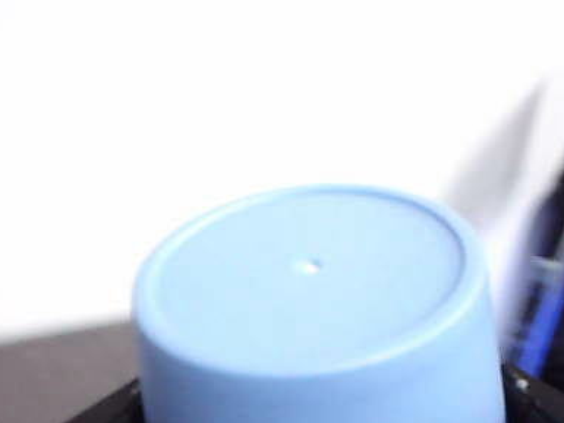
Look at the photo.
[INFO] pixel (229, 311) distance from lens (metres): 0.097
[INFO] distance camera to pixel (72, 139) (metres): 0.679
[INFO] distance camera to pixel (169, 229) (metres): 0.786
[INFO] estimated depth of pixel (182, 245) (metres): 0.113
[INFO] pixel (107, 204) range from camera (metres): 0.726
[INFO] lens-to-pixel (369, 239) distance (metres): 0.106
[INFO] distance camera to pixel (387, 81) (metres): 0.892
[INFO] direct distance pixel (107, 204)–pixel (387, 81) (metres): 0.401
